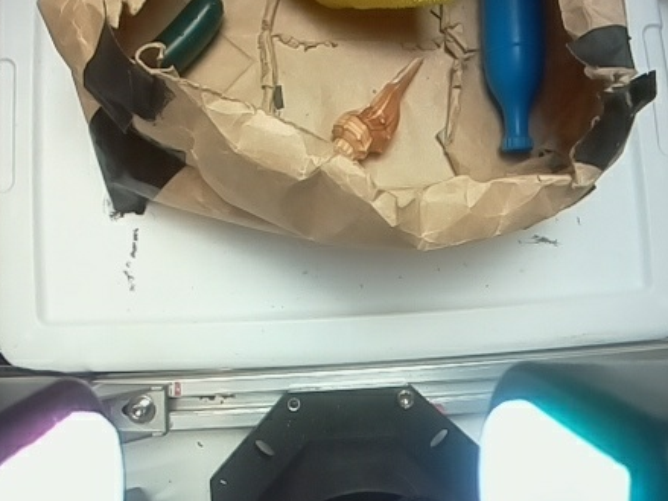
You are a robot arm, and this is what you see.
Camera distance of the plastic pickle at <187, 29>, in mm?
269 millimetres.
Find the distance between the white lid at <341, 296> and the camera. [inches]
11.3 inches.
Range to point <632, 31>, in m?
0.304 metres.
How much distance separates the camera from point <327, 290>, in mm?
288 millimetres.
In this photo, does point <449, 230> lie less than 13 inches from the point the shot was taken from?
Yes.
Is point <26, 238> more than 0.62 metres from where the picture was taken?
No.
